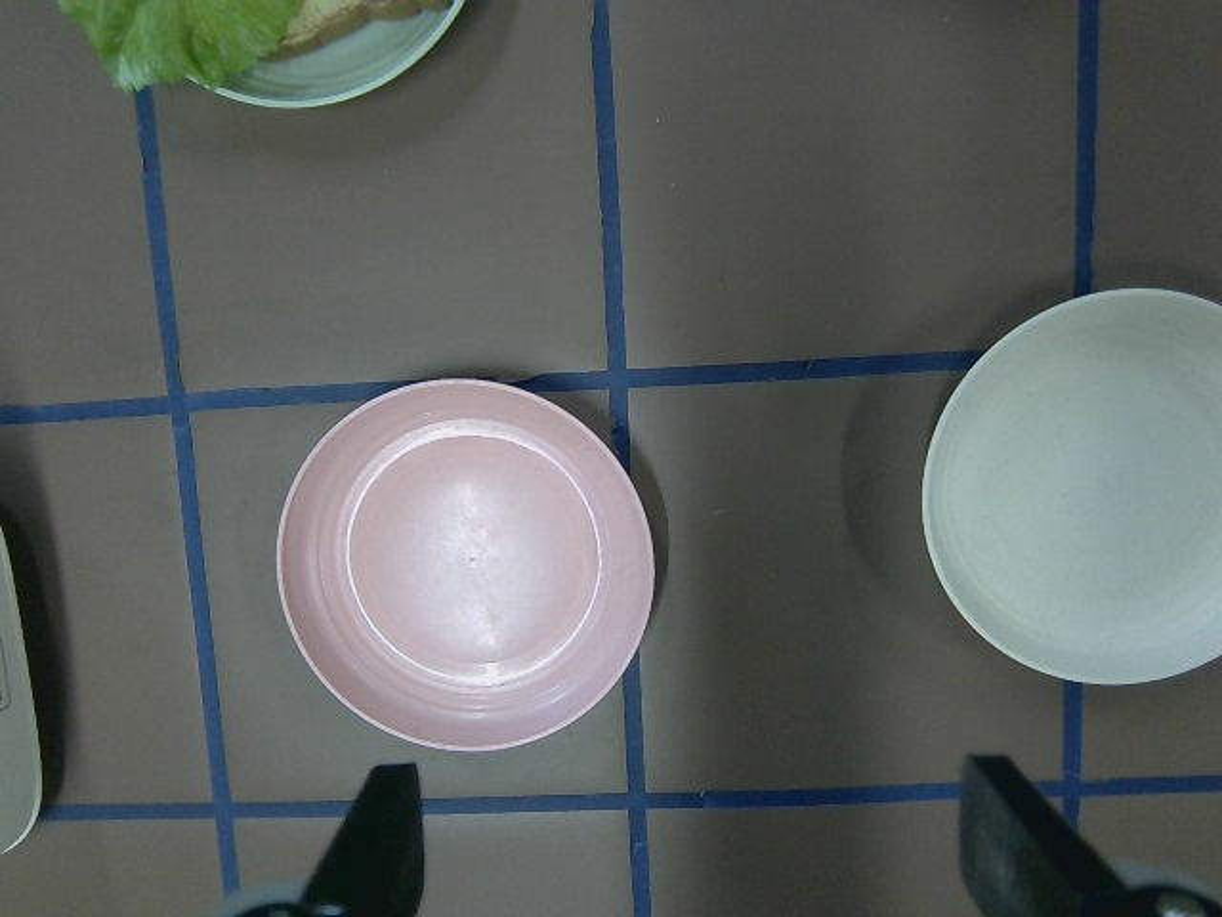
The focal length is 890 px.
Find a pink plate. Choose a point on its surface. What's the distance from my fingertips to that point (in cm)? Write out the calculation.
Where the fingertips would meet: pixel (684, 779), depth ≈ 16.0 cm
Pink plate: pixel (464, 553), depth ≈ 49.3 cm
Ahead = object depth - fingertip depth = 49.3 - 16.0 = 33.3 cm
Right of the fingertips ≈ -9.6 cm
Down from the fingertips ≈ -0.7 cm
Total distance = √(ahead² + right² + down²) = √(33.3² + (-9.6)² + (-0.7)²) = 34.7 cm
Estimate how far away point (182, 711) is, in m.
0.515
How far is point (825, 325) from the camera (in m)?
0.468
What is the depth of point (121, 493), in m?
0.499
